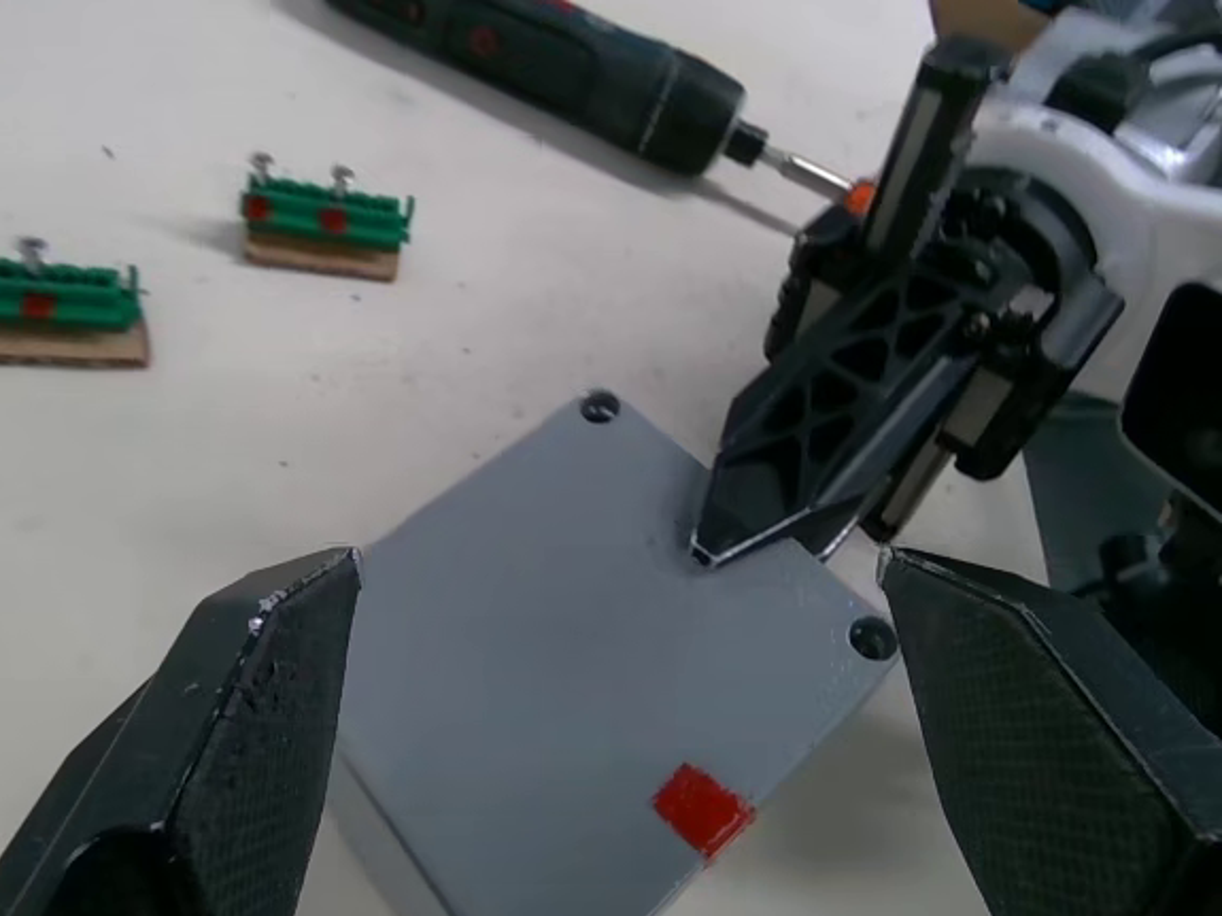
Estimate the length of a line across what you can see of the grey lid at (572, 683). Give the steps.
Actual size ~ 5.8 cm
Edge pixels: (404, 521), (670, 778)
Apparent size = sqrt((670 - 404)**2 + (778 - 521)**2) = 370 px
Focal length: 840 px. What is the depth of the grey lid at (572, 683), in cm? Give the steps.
Depth = focal length * actual size / apparent size = 840 * 5.8 / 370 = 13.2 cm
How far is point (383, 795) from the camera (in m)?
0.12
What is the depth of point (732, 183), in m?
0.34
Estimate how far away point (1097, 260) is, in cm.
16.5
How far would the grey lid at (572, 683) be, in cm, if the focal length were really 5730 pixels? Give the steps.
Depth = focal length * actual size / apparent size = 5730 * 5.8 / 370 = 89.8 cm
